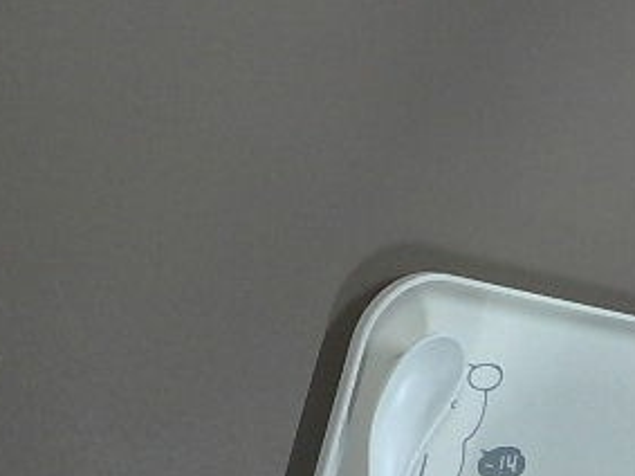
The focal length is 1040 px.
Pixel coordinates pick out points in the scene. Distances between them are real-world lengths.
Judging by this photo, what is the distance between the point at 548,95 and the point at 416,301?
108 mm

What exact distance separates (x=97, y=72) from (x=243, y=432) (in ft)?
0.487

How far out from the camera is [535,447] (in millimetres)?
488

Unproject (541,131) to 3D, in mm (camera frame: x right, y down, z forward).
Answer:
(98, -46, 451)

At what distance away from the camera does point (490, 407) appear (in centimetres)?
46.8

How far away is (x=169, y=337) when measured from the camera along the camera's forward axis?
382 mm

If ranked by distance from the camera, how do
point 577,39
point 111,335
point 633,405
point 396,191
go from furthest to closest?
point 633,405, point 577,39, point 396,191, point 111,335

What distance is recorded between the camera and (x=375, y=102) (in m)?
0.405

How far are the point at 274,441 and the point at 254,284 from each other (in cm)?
6.4

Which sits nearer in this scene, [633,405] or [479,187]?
[479,187]

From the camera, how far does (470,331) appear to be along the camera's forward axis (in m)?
0.452

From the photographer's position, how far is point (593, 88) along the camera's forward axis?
46.1cm

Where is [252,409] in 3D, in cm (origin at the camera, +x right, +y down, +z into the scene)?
(-2.5, 6.5, 40.6)

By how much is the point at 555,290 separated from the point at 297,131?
156mm

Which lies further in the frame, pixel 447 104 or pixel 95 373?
pixel 447 104

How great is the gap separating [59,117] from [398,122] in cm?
13.6

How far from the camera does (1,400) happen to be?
355 millimetres

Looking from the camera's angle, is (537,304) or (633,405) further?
(633,405)

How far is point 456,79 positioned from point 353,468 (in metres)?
0.161

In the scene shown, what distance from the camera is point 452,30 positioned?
16.38 inches

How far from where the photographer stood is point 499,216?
44.9 centimetres

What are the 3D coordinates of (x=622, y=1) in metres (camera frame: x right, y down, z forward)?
(0.137, -0.106, 0.459)

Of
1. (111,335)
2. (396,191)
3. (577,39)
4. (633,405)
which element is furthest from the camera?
(633,405)
